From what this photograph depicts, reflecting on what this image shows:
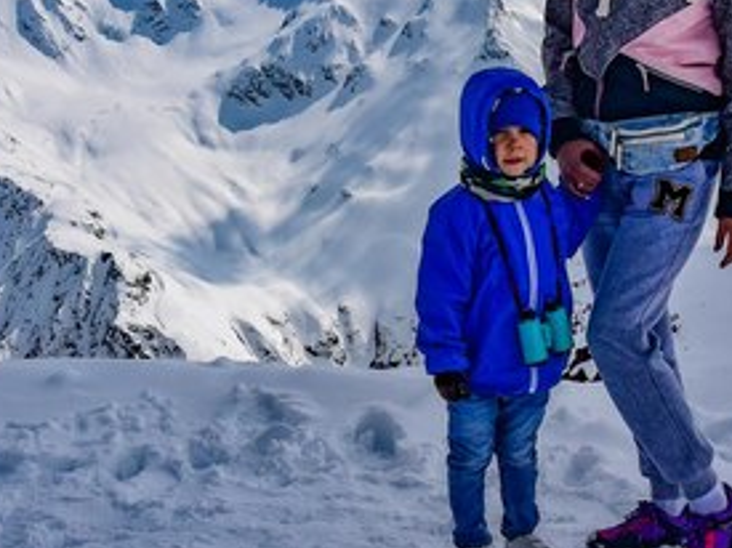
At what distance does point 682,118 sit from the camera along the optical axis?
5.31 m

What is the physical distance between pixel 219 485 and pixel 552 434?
7.57 feet

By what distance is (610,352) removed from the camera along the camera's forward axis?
5.42m

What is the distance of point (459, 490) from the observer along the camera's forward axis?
5655 millimetres

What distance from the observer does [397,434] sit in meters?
7.79

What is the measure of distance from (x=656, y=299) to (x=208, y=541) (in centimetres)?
268

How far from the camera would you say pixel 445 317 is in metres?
5.27

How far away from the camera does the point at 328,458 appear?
24.7 ft

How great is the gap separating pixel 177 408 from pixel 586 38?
432 centimetres

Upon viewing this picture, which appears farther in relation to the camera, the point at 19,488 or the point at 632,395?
the point at 19,488

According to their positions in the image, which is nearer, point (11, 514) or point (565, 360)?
point (565, 360)

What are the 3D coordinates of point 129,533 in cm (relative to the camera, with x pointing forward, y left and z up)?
(651, 124, -137)

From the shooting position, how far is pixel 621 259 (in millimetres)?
5364

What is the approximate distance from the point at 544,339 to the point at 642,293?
1.64 ft

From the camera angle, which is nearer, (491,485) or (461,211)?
(461,211)

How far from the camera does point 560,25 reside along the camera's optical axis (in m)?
5.89

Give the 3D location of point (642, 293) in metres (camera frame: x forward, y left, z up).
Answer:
(5.31, -1.28, -0.09)

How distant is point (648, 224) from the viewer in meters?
5.31

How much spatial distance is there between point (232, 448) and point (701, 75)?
3988mm

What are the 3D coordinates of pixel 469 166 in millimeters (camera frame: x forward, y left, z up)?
(5379, -483, 500)

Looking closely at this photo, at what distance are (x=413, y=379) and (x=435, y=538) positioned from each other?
3080 millimetres
